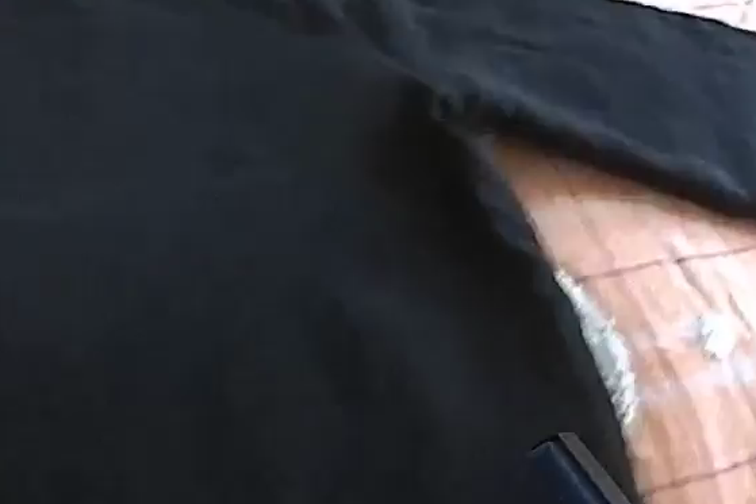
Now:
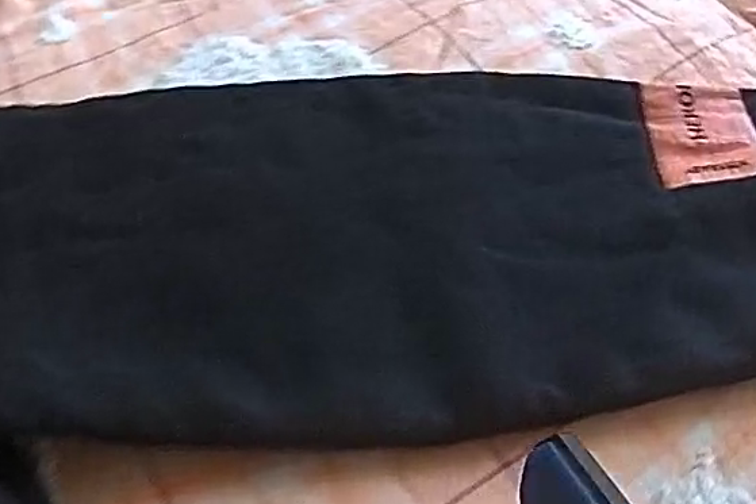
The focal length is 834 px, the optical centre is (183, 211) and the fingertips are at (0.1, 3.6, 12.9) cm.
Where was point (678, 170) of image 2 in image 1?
out of view
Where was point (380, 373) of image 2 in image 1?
[711, 164]
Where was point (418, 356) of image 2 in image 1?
[728, 164]
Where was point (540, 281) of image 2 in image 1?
out of view
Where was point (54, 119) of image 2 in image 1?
out of view
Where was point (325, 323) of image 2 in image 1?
[674, 131]
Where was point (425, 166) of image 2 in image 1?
[730, 73]
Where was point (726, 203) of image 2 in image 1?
out of view
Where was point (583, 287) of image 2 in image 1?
out of view
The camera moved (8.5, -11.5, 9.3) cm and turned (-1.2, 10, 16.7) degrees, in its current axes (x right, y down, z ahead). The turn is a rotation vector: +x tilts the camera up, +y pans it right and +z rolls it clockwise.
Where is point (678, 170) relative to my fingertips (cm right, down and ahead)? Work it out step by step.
Same point in image 1: out of view, so can't triangulate
Depth by eye ~ 23.7 cm
Right of the camera ~ 16.1 cm
Down from the camera ~ -1.3 cm
Offset = (right, down, depth) - fingertips = (16.1, -1.3, 23.7) - (0.1, 3.6, 12.9) = (16.0, -4.9, 10.8) cm
Between the fingers? no
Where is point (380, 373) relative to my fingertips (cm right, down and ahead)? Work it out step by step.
Same point in image 1: (711, 164)
Lens distortion: too large to triangulate
Depth by eye ~ 20.7 cm
Right of the camera ~ 5.0 cm
Down from the camera ~ 4.2 cm
Offset = (right, down, depth) - fingertips = (5.0, 4.2, 20.7) - (0.1, 3.6, 12.9) = (4.9, 0.6, 7.8) cm
Between the fingers? no
